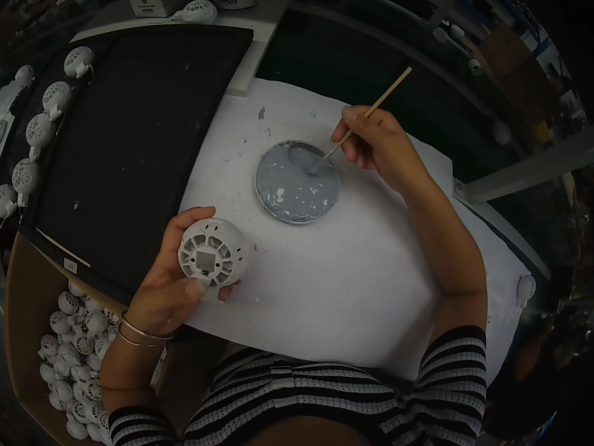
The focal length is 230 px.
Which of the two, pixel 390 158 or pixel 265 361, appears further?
pixel 265 361

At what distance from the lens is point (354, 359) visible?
256 millimetres

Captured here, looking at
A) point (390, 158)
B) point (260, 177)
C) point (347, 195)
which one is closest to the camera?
point (390, 158)

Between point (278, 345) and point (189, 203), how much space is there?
0.669 feet

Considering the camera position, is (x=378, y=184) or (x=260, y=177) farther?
(x=378, y=184)

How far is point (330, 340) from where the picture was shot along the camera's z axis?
0.258m

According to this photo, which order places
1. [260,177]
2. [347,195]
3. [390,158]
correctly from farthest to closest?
1. [347,195]
2. [260,177]
3. [390,158]

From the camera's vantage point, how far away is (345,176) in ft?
0.945

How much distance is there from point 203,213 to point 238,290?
0.110m

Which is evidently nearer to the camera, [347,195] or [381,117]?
[381,117]

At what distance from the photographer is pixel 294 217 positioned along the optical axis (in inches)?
10.05

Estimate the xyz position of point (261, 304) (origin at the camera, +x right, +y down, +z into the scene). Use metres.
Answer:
(-0.040, 0.096, 0.254)

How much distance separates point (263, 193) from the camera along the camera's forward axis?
252 mm

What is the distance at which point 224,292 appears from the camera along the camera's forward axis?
20.1 centimetres

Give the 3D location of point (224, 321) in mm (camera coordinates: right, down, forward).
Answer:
(-82, 117, 241)

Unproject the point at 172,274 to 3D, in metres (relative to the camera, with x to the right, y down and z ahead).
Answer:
(-0.105, 0.045, 0.170)

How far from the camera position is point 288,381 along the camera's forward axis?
200mm

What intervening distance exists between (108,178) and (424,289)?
0.456 metres

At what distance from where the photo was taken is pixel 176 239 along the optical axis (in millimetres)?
179

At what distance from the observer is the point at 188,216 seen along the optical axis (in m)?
0.184

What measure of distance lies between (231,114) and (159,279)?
22.6 cm

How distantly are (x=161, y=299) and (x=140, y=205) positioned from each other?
123 millimetres

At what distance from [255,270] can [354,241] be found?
12.6cm
